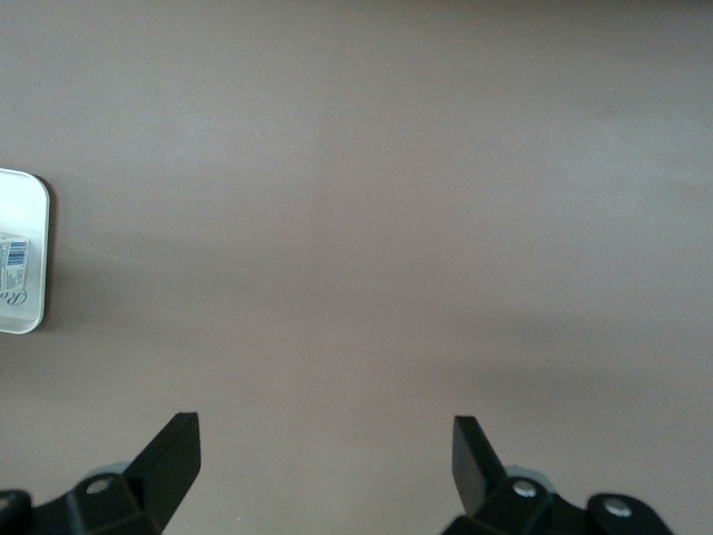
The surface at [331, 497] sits 63 centimetres from the camera.
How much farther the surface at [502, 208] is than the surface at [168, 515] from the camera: 43 centimetres.
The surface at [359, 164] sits 56 centimetres from the camera.
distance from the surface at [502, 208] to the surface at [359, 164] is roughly 19 centimetres
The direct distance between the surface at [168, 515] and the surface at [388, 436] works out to 52 centimetres.
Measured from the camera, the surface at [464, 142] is 55 centimetres away.
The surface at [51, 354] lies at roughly 61 centimetres from the camera.
